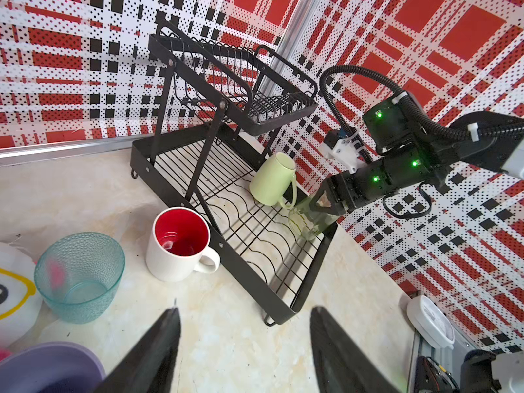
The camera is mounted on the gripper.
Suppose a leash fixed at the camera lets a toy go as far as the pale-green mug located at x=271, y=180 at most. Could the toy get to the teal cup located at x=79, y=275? Yes.
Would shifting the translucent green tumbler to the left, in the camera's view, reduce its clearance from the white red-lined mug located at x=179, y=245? Yes.
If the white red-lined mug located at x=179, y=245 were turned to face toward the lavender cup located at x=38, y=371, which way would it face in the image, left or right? Left.
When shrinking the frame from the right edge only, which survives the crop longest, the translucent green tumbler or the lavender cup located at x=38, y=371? The lavender cup.
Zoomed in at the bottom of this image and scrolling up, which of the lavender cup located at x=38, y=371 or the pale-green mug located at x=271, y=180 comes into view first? The lavender cup.
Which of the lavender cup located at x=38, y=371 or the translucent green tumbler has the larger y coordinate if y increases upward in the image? The translucent green tumbler.
